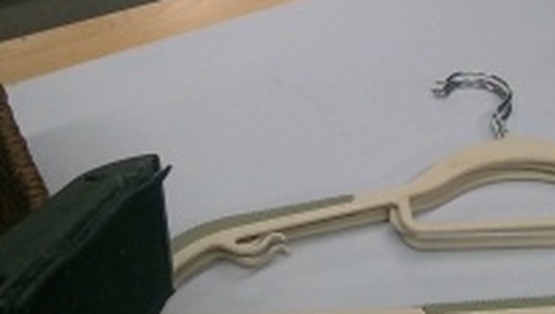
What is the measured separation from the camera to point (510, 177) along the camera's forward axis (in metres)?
0.34

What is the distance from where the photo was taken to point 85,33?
0.51 metres

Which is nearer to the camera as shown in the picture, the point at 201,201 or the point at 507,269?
the point at 507,269

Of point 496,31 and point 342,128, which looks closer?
point 342,128

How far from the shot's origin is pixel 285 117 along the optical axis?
1.286 feet

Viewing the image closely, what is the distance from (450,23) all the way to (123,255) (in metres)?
0.45

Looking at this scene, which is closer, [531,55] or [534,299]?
[534,299]

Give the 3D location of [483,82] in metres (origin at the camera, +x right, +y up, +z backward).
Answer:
(0.151, 0.055, -0.414)

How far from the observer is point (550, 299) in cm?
27.8

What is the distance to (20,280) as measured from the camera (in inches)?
2.61

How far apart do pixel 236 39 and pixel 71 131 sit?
0.14 m

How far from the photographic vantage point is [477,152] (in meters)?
0.35

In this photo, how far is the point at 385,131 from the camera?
0.38m

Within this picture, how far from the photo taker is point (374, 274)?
296mm

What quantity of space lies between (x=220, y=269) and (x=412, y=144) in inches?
5.72

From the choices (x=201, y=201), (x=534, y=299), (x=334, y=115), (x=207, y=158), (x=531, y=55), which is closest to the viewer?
(x=534, y=299)

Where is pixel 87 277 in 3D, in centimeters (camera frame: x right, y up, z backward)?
(-2.2, -1.5, -7.6)

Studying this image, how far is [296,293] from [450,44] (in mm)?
261

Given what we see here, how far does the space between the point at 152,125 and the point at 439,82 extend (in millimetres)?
201

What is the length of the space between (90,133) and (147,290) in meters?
0.31

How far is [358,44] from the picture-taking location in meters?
0.46

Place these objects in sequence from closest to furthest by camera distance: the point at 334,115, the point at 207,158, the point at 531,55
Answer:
the point at 207,158
the point at 334,115
the point at 531,55

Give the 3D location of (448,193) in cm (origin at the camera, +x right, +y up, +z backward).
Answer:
(10.0, -2.1, -33.3)
